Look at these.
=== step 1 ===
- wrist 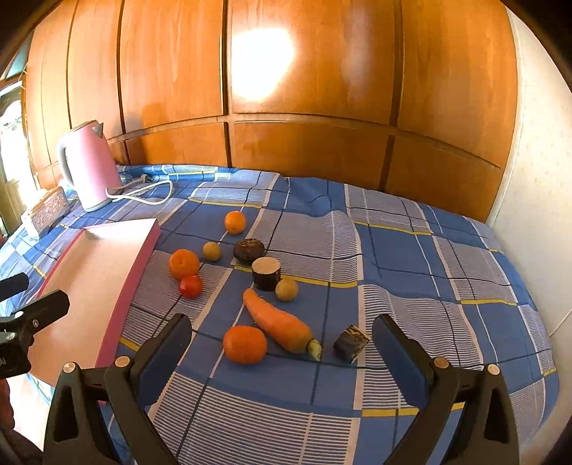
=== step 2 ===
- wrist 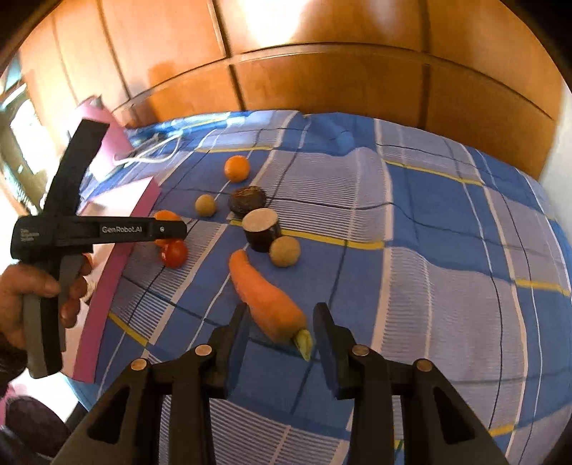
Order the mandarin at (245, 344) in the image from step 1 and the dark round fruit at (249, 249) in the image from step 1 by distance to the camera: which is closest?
The mandarin
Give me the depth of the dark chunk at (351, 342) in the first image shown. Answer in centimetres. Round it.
18 cm
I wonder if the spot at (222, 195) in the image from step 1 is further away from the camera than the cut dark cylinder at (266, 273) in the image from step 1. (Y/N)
Y
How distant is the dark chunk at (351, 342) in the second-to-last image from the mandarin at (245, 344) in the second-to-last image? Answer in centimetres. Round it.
9 cm
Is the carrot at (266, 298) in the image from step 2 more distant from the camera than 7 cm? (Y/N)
Y
